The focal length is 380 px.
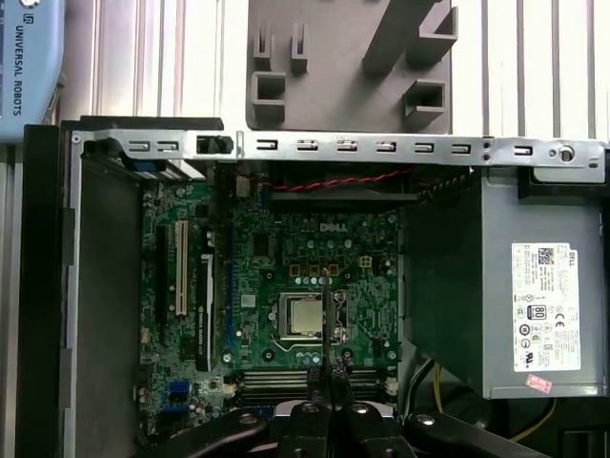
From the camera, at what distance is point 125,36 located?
1.218 feet

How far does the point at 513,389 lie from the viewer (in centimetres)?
22.5

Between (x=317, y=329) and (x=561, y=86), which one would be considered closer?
(x=317, y=329)

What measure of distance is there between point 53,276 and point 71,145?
0.234 ft

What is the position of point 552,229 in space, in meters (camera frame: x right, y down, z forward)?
(0.152, -0.002, 0.230)

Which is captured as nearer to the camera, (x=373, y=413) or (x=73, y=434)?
(x=373, y=413)

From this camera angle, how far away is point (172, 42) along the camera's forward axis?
37.4 cm

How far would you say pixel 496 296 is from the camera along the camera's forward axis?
22.7 cm

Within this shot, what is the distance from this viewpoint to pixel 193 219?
35.6cm

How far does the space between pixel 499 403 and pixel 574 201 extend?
9.42 inches

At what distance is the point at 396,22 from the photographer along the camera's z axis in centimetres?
29.5

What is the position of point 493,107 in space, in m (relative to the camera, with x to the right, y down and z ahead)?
(0.197, -0.132, 0.392)

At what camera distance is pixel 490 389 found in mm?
225

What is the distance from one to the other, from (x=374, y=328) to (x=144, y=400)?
22.2 centimetres

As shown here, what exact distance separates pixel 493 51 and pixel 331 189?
301 millimetres

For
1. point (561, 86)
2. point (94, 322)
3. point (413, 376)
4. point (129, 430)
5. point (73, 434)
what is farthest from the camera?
point (561, 86)

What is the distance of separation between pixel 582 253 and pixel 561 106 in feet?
0.799

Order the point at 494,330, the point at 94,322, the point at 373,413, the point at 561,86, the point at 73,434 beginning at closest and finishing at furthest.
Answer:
the point at 373,413, the point at 73,434, the point at 494,330, the point at 94,322, the point at 561,86

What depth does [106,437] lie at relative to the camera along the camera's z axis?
0.945ft

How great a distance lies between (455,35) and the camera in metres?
0.346

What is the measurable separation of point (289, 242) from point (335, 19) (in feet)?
0.757

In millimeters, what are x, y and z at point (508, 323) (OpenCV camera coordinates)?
(123, 55, 227)

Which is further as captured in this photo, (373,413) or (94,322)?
(94,322)
